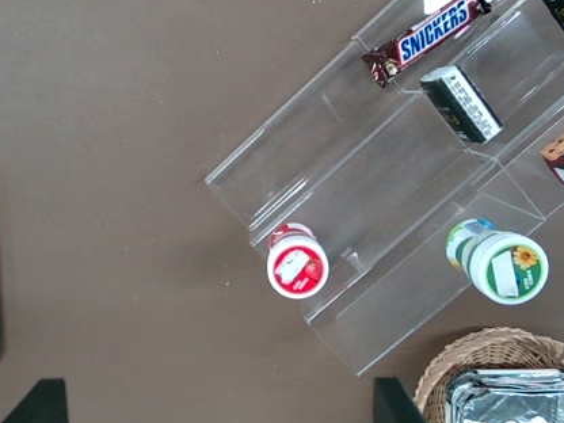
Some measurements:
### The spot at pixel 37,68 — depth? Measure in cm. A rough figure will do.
Its depth is about 59 cm.

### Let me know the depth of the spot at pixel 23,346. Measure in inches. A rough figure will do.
Roughly 26 in.

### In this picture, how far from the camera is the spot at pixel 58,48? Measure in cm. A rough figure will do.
59 cm from the camera.

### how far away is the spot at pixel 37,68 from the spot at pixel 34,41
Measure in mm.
I'd say 29 mm.

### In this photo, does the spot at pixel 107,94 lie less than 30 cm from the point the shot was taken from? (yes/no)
no

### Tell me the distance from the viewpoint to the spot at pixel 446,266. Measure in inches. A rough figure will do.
It's roughly 22 in from the lens.

